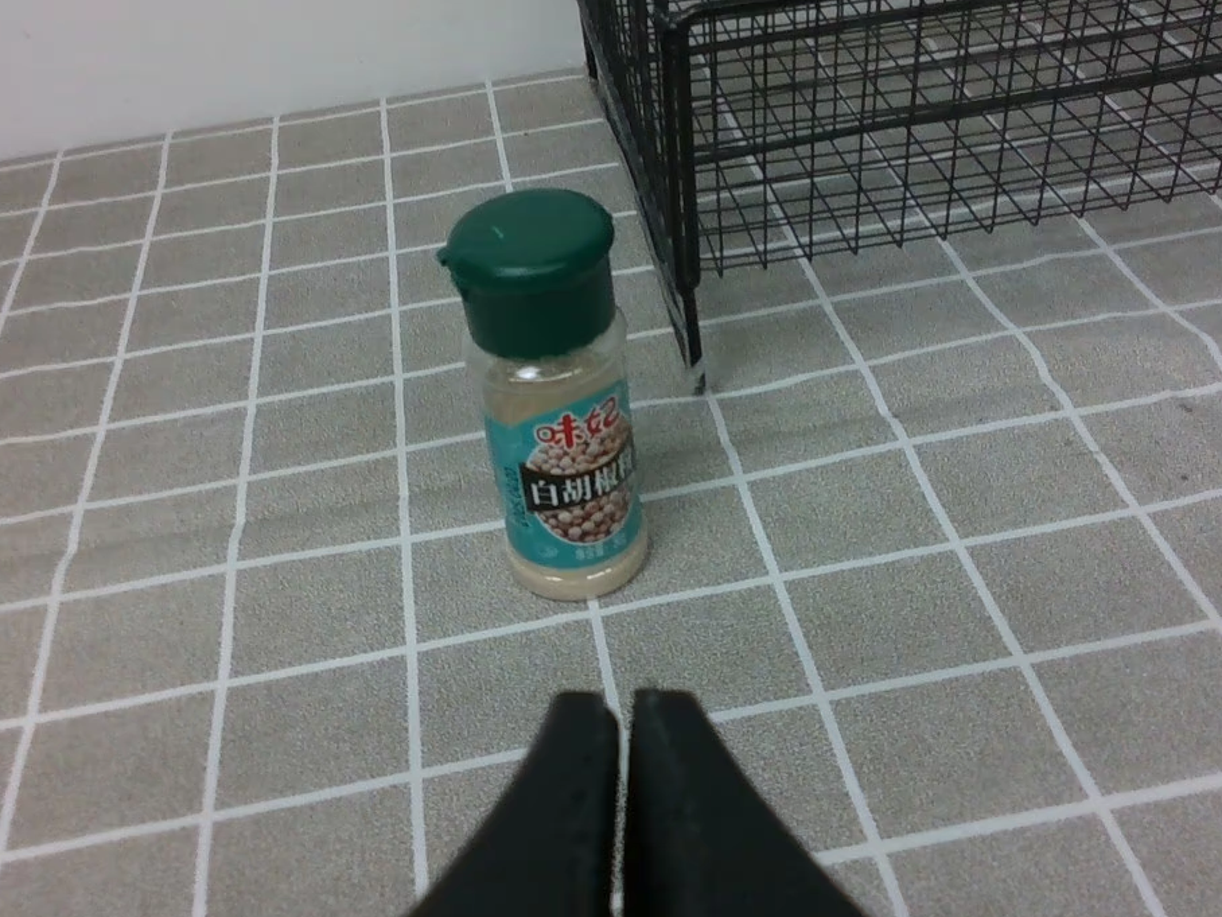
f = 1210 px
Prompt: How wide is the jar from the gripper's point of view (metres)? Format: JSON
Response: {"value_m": 0.034}

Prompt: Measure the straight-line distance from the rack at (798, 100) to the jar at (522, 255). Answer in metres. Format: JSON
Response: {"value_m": 0.293}

